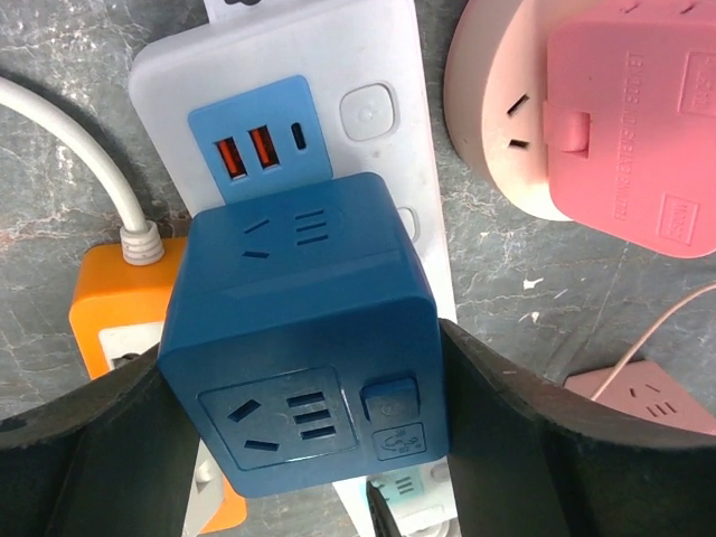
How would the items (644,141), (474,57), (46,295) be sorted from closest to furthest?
(644,141)
(474,57)
(46,295)

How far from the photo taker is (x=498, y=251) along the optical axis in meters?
0.228

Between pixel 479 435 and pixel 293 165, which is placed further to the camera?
pixel 293 165

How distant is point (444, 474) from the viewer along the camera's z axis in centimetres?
27.4

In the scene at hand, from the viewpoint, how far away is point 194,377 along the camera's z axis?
10.1 cm

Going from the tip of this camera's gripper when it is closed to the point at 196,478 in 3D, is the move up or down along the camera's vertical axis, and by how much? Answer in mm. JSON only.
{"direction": "down", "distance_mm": 63}

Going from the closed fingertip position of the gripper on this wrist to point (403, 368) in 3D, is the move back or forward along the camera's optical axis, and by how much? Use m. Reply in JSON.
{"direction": "back", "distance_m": 0.039}

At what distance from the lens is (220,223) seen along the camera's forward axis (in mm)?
134

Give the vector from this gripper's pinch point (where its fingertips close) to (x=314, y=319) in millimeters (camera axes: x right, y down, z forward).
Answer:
(3, -9, -50)

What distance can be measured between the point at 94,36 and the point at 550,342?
0.857ft

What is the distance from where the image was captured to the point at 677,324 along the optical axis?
0.306m

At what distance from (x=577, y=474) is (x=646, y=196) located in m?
0.100

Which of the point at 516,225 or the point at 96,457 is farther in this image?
the point at 516,225

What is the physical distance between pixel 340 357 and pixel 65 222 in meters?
0.120

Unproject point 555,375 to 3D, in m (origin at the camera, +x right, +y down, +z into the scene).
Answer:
(0.120, 0.065, 0.301)

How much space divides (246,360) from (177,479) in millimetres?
36

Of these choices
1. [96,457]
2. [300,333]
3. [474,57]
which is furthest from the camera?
[474,57]

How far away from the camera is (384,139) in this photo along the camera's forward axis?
5.44 inches

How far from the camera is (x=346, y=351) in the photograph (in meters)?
0.104

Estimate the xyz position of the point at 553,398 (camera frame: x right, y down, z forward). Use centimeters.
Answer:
(3.5, 2.4, 8.9)

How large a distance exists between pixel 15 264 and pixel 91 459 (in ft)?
0.432

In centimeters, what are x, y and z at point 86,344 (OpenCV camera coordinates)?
(-9.2, 2.6, 15.8)

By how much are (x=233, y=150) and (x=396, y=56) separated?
0.050 m

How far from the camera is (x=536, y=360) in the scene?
28.8 cm

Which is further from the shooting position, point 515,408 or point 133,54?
point 133,54

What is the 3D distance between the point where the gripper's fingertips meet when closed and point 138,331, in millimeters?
65

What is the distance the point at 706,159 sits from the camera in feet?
0.397
